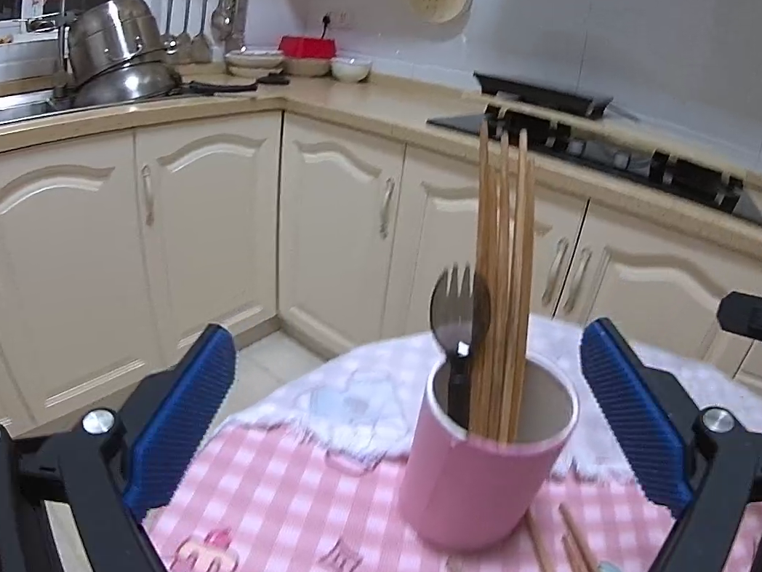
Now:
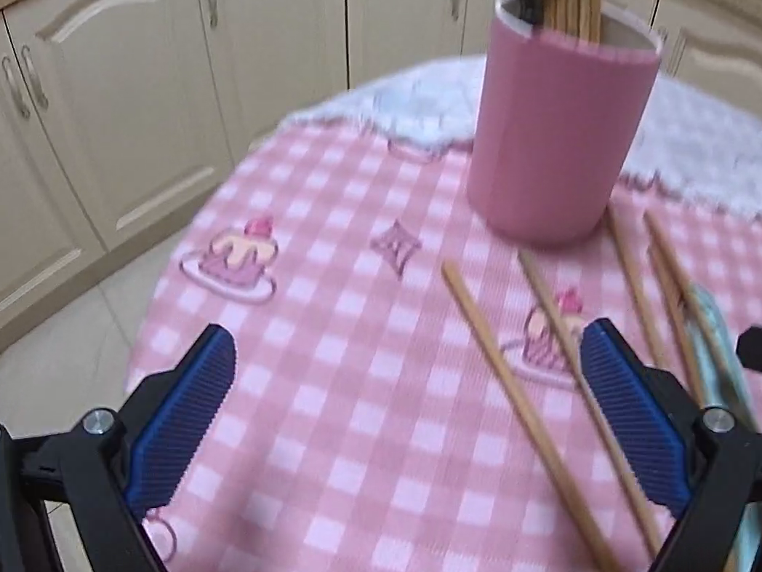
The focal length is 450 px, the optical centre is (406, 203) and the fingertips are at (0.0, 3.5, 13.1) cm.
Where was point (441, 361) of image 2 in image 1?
out of view
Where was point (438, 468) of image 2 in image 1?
out of view
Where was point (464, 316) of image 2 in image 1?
out of view
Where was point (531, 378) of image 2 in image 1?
out of view
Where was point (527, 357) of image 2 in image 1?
out of view
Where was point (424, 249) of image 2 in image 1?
[364, 564]
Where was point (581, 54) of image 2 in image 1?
[501, 454]
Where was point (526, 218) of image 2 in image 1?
[451, 538]
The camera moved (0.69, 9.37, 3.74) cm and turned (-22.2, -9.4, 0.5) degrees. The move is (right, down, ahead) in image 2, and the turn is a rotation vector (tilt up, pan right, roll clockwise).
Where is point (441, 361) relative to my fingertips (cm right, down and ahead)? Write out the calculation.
Match in image 1: out of view, so can't triangulate
Estimated depth ≈ 17.6 cm
Right of the camera ≈ 1.4 cm
Down from the camera ≈ 6.5 cm
Offset = (right, down, depth) - fingertips = (1.4, 6.5, 17.6) - (0.0, 3.5, 13.1) = (1.4, 3.0, 4.5) cm
Is that point where the fingertips would close? no
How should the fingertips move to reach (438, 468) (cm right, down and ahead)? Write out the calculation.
Match in image 1: out of view, so can't triangulate
Estimated depth ≈ 14.2 cm
Right of the camera ≈ 1.2 cm
Down from the camera ≈ 9.6 cm
Offset = (right, down, depth) - fingertips = (1.2, 9.6, 14.2) - (0.0, 3.5, 13.1) = (1.2, 6.1, 1.1) cm
Is that point where the fingertips would close? no
